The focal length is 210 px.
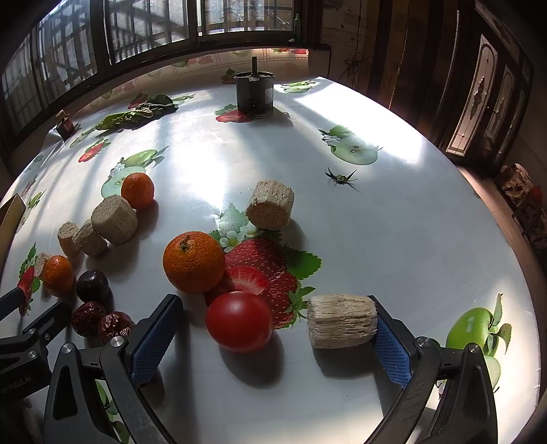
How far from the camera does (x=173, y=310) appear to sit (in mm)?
97

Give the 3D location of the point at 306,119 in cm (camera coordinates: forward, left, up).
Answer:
(26.2, -5.1, 16.5)

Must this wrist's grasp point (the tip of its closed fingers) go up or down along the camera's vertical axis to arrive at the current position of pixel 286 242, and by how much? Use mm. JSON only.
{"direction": "up", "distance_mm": 32}

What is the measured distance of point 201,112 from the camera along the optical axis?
0.287m

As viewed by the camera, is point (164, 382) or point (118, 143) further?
point (118, 143)

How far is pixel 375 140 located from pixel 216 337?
239mm

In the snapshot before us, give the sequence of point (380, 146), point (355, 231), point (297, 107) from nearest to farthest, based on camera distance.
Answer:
point (355, 231) → point (380, 146) → point (297, 107)

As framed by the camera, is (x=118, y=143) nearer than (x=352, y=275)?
No

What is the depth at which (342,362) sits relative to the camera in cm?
9.2

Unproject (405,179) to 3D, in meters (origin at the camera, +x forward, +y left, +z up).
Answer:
(0.160, -0.125, 0.052)

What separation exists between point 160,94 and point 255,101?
1.157ft

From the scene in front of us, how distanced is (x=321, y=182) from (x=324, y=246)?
6.6cm

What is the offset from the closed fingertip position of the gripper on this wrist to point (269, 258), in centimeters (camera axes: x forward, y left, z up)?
(0.2, 0.2, 2.3)

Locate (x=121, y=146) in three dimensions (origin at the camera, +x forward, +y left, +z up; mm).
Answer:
(239, 226, 137)

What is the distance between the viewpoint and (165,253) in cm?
10.4

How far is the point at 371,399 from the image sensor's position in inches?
3.02

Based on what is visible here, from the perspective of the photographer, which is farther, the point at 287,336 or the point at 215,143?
the point at 215,143

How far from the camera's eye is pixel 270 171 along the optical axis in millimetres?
184

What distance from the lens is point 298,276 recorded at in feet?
0.405

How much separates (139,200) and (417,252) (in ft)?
0.715

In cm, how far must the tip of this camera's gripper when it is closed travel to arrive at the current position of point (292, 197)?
6.2

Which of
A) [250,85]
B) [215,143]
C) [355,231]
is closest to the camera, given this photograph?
[355,231]

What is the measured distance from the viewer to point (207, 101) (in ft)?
1.065

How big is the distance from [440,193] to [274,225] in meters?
0.147

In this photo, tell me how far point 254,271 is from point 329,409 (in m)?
0.092

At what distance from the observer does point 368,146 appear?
0.200m

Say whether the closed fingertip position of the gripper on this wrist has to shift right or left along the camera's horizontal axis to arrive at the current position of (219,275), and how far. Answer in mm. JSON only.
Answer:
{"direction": "left", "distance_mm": 28}
